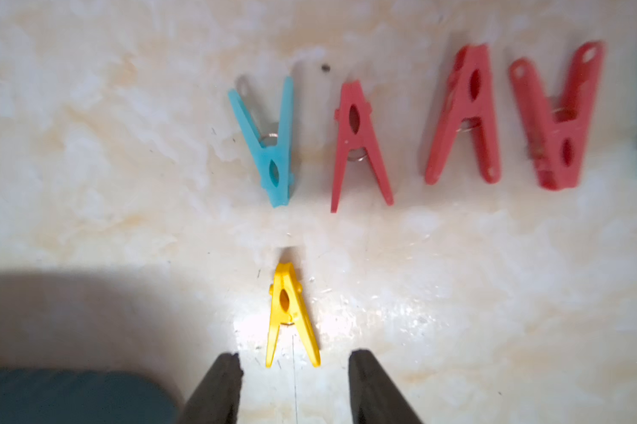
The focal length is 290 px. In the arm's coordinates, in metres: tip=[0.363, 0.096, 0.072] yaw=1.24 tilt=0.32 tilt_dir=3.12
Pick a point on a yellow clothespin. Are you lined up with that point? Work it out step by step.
Yellow clothespin: at (289, 310)
Spot straight below the gripper: (302, 299)
Error right in the picture ≈ -0.007 m
Error up in the picture ≈ -0.005 m
Picture right, in the arm's axes = (cos(yaw), sin(yaw)) = (cos(1.24), sin(1.24)) = (0.325, 0.946)
Picture up, in the arm's axes = (-sin(yaw), cos(yaw)) = (-0.946, 0.325)
Move = error right × picture right + error up × picture up = -0.007 × (0.325, 0.946) + (-0.005) × (-0.946, 0.325) = (0.002, -0.008) m
Goal = tip + move = (0.363, 0.096) + (0.002, -0.008) = (0.365, 0.088) m
Length of the move = √(0.002² + (-0.008)²) = 0.008 m
Lined up (within 0.02 m)? 0.008 < 0.02, so yes
